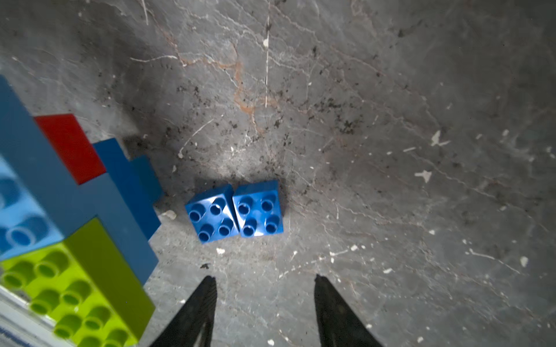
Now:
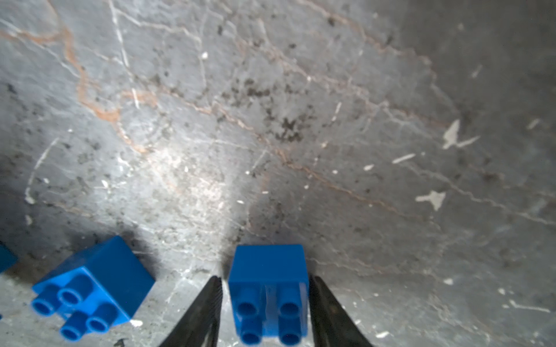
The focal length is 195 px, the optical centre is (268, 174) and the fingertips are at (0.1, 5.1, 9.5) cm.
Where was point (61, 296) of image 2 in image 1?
[209, 209]
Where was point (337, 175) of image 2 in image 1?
[371, 156]
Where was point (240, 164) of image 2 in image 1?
[316, 144]
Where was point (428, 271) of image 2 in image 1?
[419, 224]
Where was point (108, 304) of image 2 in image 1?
[229, 219]
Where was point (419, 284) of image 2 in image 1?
[414, 232]
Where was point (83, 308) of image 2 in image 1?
[211, 222]
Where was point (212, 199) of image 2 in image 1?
[295, 164]
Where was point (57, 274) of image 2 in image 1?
[202, 198]
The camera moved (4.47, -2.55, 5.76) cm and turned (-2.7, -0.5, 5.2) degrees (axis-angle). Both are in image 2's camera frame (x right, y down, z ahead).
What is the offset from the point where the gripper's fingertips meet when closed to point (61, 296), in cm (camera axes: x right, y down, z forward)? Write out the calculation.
Same point in image 1: (209, 209)
Lens distortion: small
Without the rotation = (209, 209) rotated by (2.7, 0.5, -5.2) degrees = (214, 205)
Shift in x = 214 - 61 = 153 px
Pixels from centre = 214 - 268 = -54 px
Depth = (focal length · move right - pixels from centre · move ahead) / shift = (195 · 4.47 - (-54) · 5.76) / 153 = (871.65 - (-311.04)) / 153 = 1182.69 / 153 = 7.7 cm
Right of the camera ≈ -8.2 cm
Down from the camera ≈ 4.5 cm
From the fingertips = (right, down, depth) - fingertips = (-8.2, 4.5, 7.7) - (0.1, 5.1, 9.5) = (-8.3, -0.6, -1.8) cm
Would the fingertips close on that exact spot? no
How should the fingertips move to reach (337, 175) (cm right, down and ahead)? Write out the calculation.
Same point in image 1: (371, 156)
Lens distortion: small
Without the rotation = (371, 156) rotated by (2.7, 0.5, -5.2) degrees = (371, 137)
Shift in y = 137 - 175 = -38 px
Pixels from centre = 137 - 174 = -37 px
Depth = (focal length · move down - pixels from centre · move ahead) / shift = (195 · (-2.55) - (-37) · 5.76) / (-38) = (-497.25 - (-213.12)) / (-38) = -284.13 / (-38) = 7.5 cm
Right of the camera = (x - centre x) · depth / focal length = (337 - 268) · 7.5 / 195 = 2.7 cm
Down from the camera = (y - centre y) · depth / focal length = (175 - 174) · 7.5 / 195 = 0.0 cm
From the fingertips = (right, down, depth) - fingertips = (2.7, 0.0, 7.5) - (0.1, 5.1, 9.5) = (2.6, -5.1, -2.0) cm
Would the fingertips close on that exact spot? no
